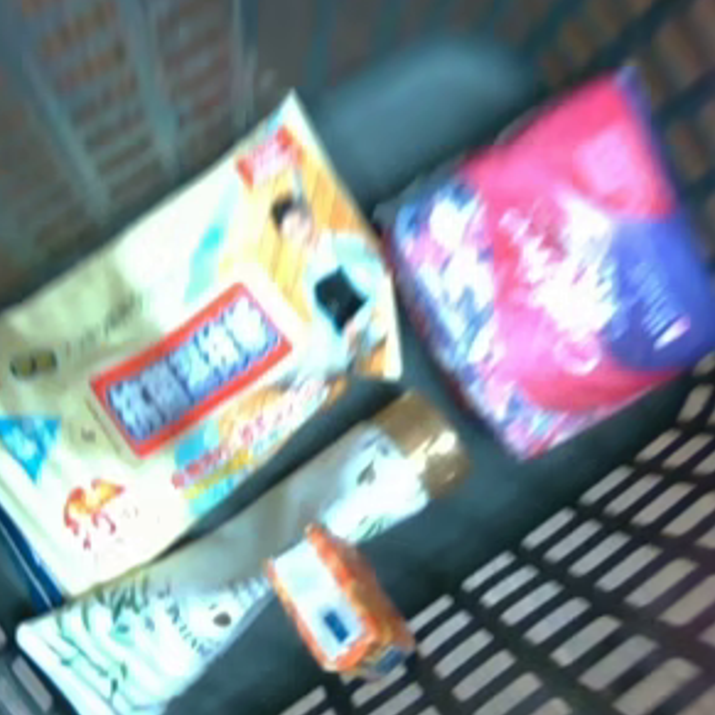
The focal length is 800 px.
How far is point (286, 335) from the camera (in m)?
0.354
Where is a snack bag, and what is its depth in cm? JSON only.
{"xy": [116, 401], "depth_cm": 34.8}
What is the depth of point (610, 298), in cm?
34.5
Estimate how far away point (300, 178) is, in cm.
35.2
